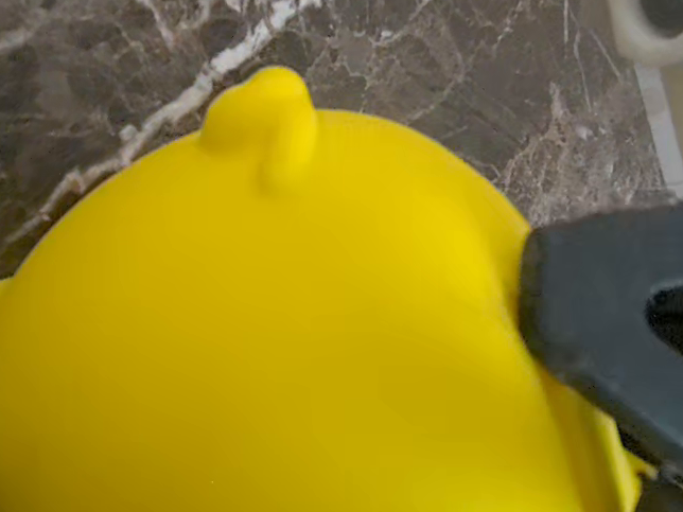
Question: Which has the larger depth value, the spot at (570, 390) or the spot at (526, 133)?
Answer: The spot at (526, 133)

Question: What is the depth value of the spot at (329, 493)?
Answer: ~8.6 cm

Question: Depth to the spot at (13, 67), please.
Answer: ~14.5 cm

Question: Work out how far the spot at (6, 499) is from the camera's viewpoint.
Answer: ~9.4 cm

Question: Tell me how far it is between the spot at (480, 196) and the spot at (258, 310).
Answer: ~3.6 cm

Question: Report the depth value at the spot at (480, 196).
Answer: ~10.2 cm

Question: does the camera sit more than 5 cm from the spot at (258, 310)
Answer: Yes

